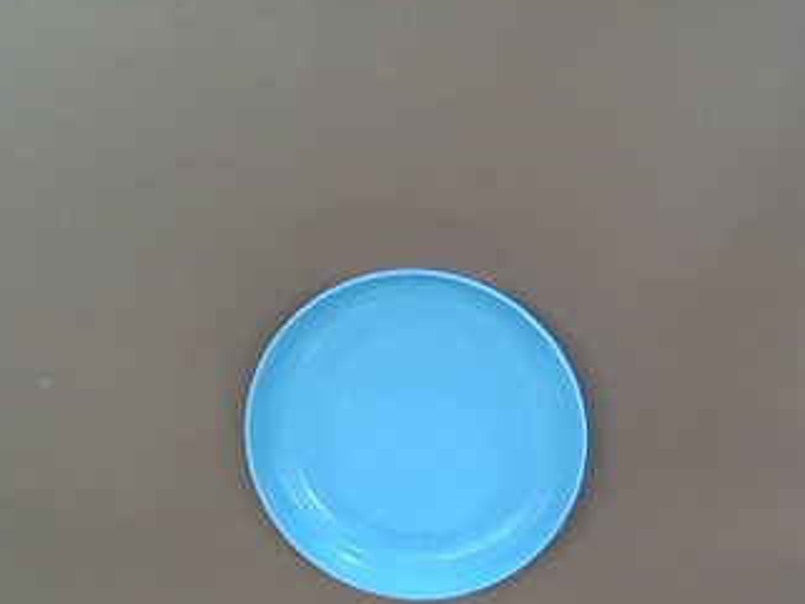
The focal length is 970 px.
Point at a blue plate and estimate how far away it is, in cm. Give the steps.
Pixel: (415, 409)
Edges: (247, 434), (585, 434)
Size in pixels = 585 - 247 = 338 px
Actual size: about 20.0 cm
Depth = focal length * actual size / size in pixels = 970 * 20.0 / 338 = 57.4 cm
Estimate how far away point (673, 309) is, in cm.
56.3
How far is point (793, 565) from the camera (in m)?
0.598
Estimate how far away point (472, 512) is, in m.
0.590
